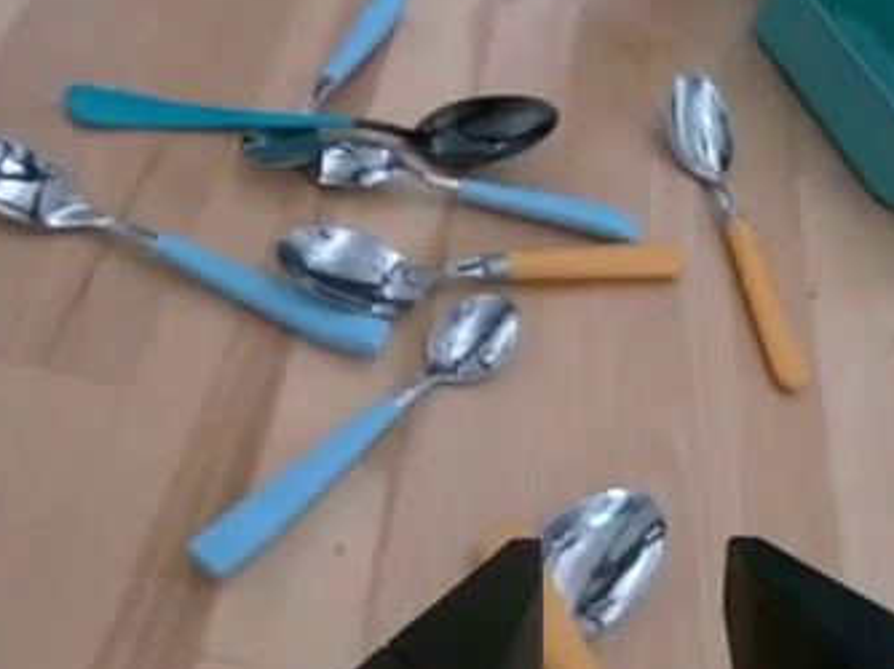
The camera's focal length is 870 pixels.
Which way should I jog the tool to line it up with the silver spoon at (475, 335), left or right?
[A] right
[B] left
B
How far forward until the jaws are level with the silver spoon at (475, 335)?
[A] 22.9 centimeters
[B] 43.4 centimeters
A
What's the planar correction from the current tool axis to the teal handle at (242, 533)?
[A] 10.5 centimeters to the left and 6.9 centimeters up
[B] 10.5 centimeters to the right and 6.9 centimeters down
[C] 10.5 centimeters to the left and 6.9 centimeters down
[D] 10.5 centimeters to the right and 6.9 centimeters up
C
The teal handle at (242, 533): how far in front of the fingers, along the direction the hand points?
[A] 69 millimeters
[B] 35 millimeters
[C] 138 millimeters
C
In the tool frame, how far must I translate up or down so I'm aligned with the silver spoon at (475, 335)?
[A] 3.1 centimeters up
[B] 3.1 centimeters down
B
